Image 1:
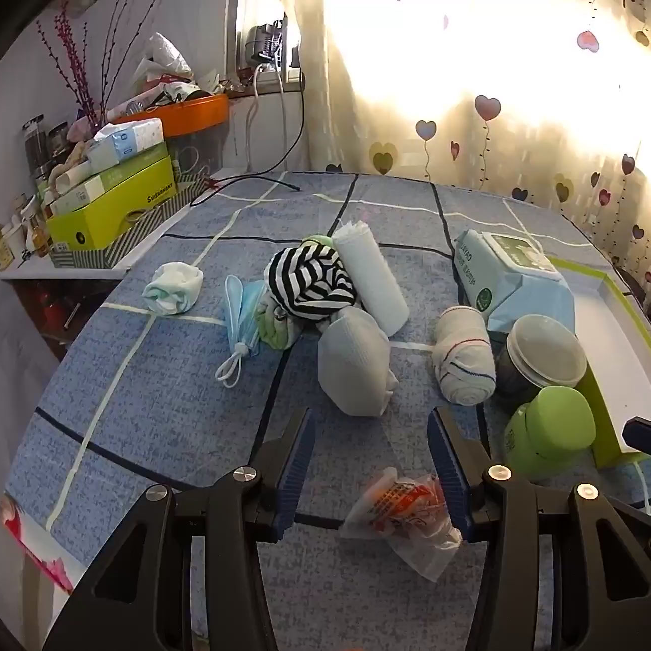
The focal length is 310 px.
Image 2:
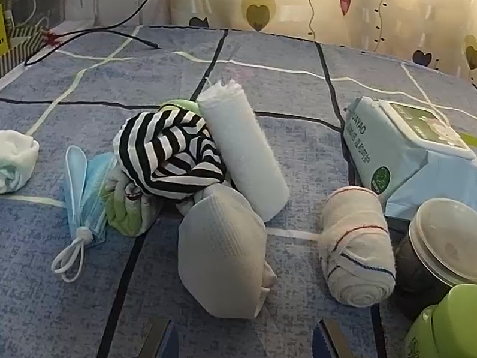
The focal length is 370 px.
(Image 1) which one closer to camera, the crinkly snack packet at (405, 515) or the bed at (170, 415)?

the crinkly snack packet

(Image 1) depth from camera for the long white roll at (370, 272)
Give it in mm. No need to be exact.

249mm

